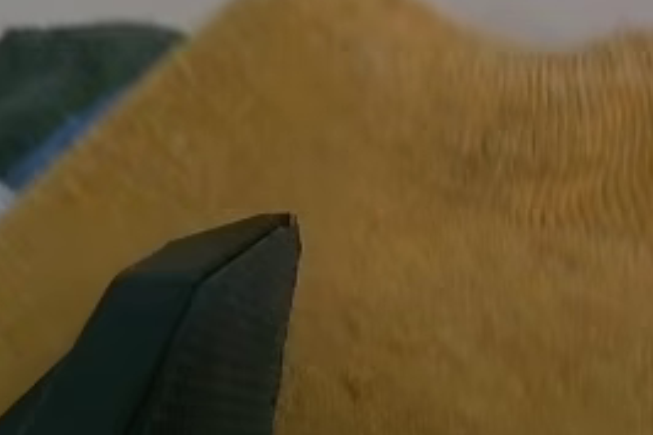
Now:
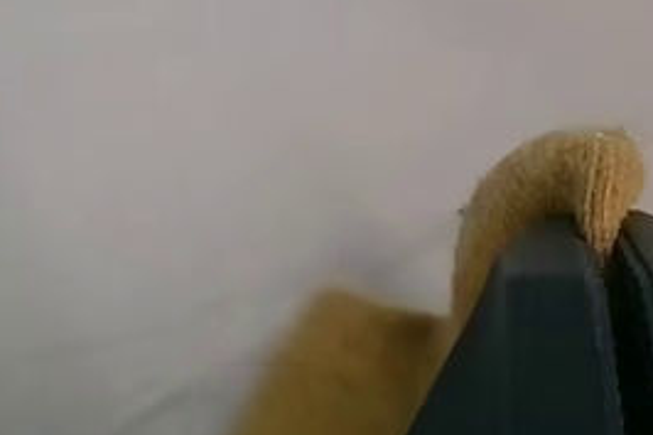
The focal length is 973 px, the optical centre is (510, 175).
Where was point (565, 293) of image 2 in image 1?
on the gripper
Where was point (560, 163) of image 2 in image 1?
moved
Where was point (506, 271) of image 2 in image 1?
on the gripper
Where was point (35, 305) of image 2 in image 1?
out of view
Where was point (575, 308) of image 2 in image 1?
on the gripper
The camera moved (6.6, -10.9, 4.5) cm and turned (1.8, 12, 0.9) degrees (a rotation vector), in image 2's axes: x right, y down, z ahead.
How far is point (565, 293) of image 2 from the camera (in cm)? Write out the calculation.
Same point in image 1: it moves with the camera, so can't triangulate
Estimated depth ≈ 7.4 cm
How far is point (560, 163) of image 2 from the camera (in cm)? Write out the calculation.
Same point in image 1: it moved, so can't triangulate
Estimated depth ≈ 9.6 cm
